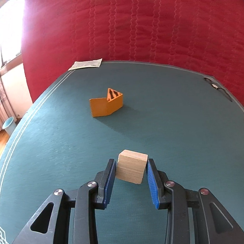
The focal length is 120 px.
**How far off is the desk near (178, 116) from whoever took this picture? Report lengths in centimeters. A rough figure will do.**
22

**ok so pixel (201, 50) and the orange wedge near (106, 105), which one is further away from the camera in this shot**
pixel (201, 50)

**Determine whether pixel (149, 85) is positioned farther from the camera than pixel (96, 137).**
yes

